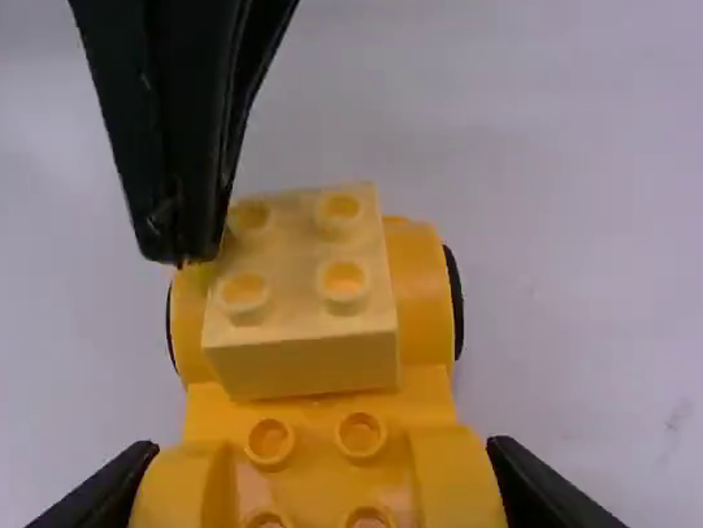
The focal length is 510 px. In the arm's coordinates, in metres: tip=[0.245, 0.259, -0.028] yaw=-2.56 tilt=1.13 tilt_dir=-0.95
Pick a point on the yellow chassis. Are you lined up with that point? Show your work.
Yellow chassis: pixel (322, 415)
Going straight down, the gripper lands at: (326, 469)
Error right in the picture ~ 0.000 m
Error up in the picture ~ 0.007 m
Picture right, in the arm's axes = (cos(yaw), sin(yaw)) = (cos(-2.56), sin(-2.56)) = (-0.836, -0.549)
Picture up, in the arm's axes = (-sin(yaw), cos(yaw)) = (0.549, -0.836)
Move = error right * picture right + error up * picture up = 0.000 * (-0.836, -0.549) + 0.007 * (0.549, -0.836) = (0.004, -0.006) m
New position = tip + move = (0.245, 0.259) + (0.004, -0.006) = (0.249, 0.253) m
Length of the move = sqrt(0.004**2 + (-0.006)**2) = 0.007 m
Lined up (within 0.02 m)? 0.007 < 0.02, so yes
